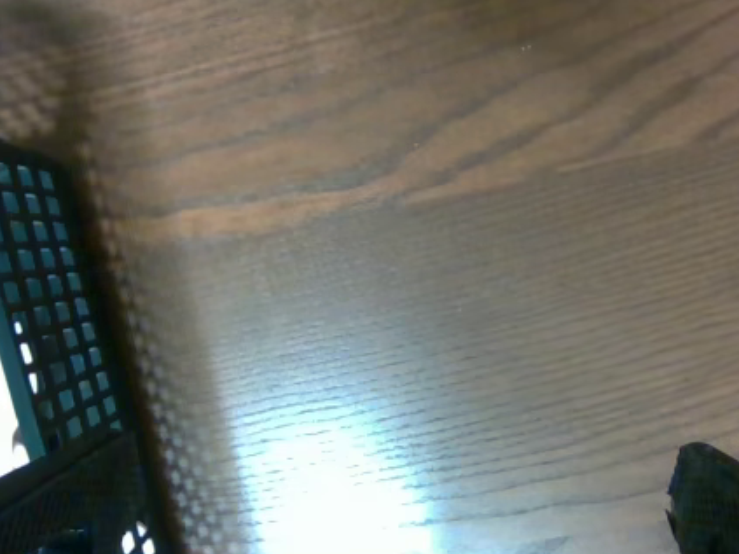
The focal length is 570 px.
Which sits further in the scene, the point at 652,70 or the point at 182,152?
the point at 182,152

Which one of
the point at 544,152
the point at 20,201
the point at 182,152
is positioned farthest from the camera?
the point at 182,152

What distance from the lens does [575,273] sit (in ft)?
0.880

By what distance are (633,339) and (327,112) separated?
184mm

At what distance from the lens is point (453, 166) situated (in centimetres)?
27.0

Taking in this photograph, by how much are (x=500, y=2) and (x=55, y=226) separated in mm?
230

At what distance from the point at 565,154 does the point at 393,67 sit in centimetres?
9.1

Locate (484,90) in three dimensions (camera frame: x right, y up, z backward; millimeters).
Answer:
(55, 89, -265)

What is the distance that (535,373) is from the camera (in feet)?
0.903

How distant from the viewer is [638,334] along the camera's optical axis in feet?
0.877

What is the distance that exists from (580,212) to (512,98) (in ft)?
0.206

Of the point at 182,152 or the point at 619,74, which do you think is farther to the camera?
the point at 182,152

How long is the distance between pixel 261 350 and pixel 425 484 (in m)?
0.108

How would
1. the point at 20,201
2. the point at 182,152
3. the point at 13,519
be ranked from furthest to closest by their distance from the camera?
the point at 182,152 > the point at 20,201 > the point at 13,519

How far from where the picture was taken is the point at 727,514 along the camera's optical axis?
7.7 cm

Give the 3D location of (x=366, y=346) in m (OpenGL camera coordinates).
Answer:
(-0.001, -0.035, -0.284)

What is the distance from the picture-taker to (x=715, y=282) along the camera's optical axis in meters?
0.261

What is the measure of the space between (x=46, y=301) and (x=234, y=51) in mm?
142

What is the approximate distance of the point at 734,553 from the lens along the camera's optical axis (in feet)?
0.251

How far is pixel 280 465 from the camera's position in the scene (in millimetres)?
295

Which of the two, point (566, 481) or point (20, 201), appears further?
point (566, 481)

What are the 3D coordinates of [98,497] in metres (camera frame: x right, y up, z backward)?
(-0.042, -0.034, -0.090)

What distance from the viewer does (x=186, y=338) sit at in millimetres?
294
